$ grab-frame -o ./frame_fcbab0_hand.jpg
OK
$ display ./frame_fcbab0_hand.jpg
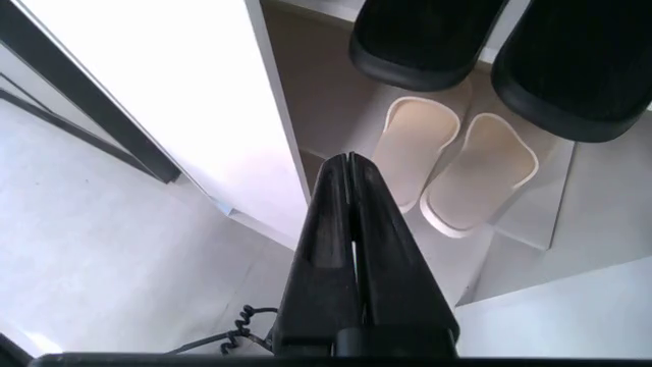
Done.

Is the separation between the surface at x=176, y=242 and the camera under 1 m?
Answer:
yes
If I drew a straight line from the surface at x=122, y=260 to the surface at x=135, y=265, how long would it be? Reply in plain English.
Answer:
That's roughly 0.043 m.
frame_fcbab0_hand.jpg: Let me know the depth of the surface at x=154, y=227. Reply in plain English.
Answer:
It's about 0.845 m away.
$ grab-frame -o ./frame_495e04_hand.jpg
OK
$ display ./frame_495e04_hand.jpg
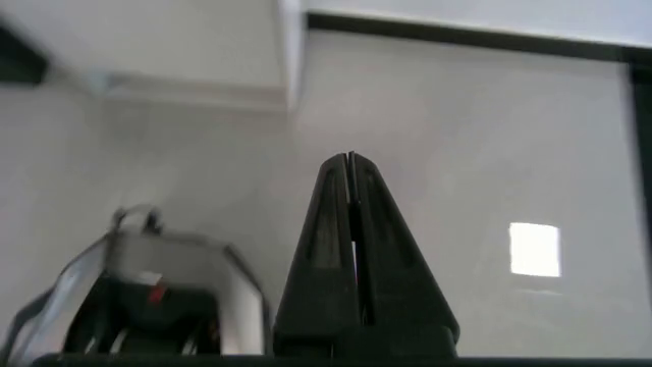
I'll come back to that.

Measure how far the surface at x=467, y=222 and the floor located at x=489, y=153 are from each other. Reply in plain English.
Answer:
I'd say 0.203 m.
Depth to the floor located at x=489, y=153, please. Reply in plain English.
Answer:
0.917 m, roughly.
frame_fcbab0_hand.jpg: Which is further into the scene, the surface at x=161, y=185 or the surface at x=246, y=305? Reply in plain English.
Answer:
It would be the surface at x=161, y=185.
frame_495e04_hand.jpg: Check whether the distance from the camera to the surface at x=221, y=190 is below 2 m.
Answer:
yes
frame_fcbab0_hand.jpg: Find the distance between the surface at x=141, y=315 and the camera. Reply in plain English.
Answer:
That's 0.754 m.
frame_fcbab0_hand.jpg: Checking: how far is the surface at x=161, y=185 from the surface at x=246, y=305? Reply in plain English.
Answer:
~0.414 m
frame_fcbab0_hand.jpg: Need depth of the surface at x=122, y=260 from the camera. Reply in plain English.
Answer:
Roughly 0.814 m from the viewpoint.
